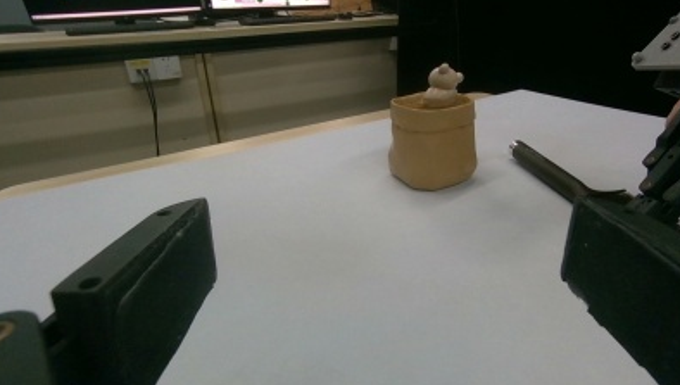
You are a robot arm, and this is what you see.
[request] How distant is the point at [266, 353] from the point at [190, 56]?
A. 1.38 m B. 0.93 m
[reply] A. 1.38 m
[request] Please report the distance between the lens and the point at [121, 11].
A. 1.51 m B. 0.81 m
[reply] A. 1.51 m
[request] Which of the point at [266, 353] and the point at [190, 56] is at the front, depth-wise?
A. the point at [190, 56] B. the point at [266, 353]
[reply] B. the point at [266, 353]
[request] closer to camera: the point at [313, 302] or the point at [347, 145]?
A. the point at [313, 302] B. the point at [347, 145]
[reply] A. the point at [313, 302]
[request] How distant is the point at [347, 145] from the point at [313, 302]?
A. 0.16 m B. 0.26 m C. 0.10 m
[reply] B. 0.26 m
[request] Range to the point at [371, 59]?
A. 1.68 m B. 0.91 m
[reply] A. 1.68 m
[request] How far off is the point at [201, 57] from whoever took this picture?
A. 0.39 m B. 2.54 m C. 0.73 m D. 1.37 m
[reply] D. 1.37 m
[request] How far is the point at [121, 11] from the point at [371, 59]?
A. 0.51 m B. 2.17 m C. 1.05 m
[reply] C. 1.05 m
